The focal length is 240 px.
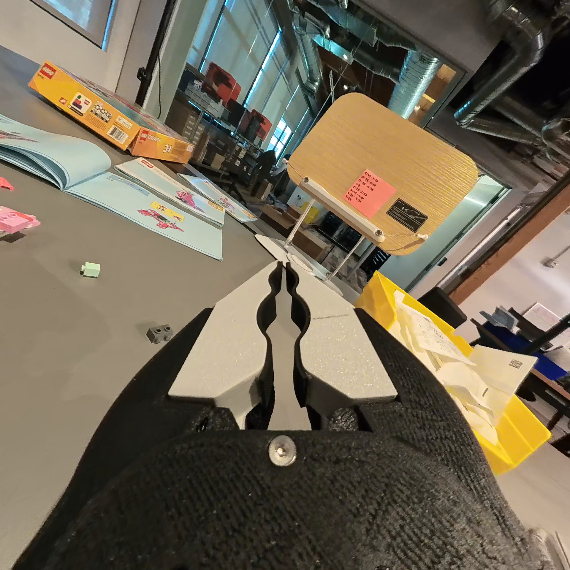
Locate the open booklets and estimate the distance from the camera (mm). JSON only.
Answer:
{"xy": [148, 204], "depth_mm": 367}

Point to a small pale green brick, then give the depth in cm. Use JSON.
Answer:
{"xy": [90, 269], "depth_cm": 19.7}

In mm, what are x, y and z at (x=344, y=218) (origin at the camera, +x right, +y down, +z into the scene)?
(124, -141, 502)

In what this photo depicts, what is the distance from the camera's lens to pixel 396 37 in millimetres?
2809

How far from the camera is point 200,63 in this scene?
360.4 centimetres

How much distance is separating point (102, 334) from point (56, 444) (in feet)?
0.23

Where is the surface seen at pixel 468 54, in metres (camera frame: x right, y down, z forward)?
(1.607, -2.012, 2.089)

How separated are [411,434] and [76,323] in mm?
206

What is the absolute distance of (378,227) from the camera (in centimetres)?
49.1

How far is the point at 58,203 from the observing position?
252mm

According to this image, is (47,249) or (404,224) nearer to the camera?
(47,249)

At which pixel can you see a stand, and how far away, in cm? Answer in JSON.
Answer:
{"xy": [382, 172], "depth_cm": 49.6}

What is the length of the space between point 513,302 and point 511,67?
11.852 ft

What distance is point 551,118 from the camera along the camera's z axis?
8.074ft

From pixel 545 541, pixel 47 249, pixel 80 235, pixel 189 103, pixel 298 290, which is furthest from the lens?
pixel 189 103

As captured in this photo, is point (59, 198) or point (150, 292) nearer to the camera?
point (150, 292)

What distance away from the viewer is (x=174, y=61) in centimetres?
285.7

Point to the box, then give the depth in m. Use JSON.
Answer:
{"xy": [107, 119], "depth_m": 0.461}

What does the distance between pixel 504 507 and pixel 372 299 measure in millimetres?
388

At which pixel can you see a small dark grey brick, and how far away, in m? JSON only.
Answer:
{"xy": [159, 333], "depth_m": 0.188}

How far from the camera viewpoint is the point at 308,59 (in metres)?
4.61

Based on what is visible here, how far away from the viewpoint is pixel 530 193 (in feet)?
11.35
